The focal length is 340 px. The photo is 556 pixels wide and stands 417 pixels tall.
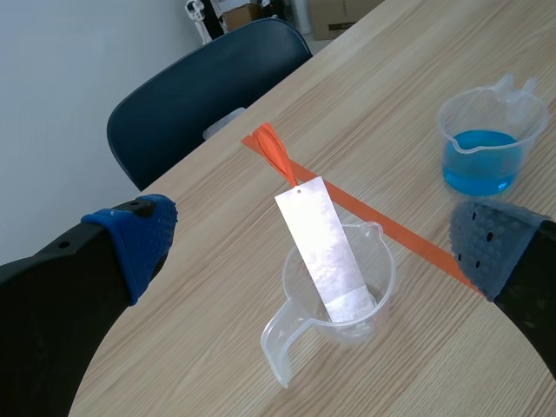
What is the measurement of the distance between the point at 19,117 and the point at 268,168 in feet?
3.405

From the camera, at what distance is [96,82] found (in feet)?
4.245

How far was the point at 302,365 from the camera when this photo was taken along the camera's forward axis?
0.329m

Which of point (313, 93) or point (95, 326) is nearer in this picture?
point (95, 326)

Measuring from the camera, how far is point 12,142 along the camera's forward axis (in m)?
1.083

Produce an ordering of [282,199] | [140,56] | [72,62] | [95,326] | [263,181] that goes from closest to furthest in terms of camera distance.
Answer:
[95,326]
[282,199]
[263,181]
[72,62]
[140,56]

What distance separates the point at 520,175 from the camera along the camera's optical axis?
1.248 ft

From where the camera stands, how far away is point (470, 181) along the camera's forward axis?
364mm

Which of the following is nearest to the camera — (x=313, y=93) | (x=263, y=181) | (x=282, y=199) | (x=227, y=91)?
(x=282, y=199)

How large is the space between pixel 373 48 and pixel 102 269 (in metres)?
0.668

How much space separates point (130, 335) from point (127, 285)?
366mm

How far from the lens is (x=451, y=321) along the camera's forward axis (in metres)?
0.313

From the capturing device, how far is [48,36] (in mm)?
1127

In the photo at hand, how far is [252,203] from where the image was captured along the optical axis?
48.0cm

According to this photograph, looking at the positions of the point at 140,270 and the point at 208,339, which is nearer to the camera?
the point at 140,270

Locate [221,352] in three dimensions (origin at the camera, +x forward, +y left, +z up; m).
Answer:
(0.361, 0.063, -0.146)

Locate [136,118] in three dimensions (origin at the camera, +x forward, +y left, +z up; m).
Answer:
(0.639, 0.271, 0.181)

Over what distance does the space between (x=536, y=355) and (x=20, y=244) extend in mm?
1373

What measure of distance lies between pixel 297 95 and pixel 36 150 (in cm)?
101.3

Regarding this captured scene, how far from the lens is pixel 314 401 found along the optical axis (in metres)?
0.306

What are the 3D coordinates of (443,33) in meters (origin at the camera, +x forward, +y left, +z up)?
(0.592, -0.284, 0.318)

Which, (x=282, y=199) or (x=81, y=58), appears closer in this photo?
(x=282, y=199)

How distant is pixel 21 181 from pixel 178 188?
2.922 ft
